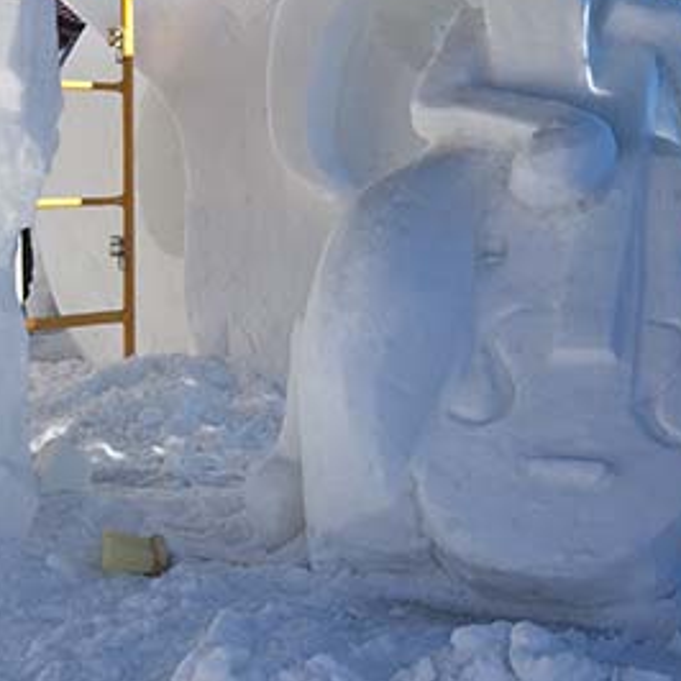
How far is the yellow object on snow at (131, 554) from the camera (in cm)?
327.5
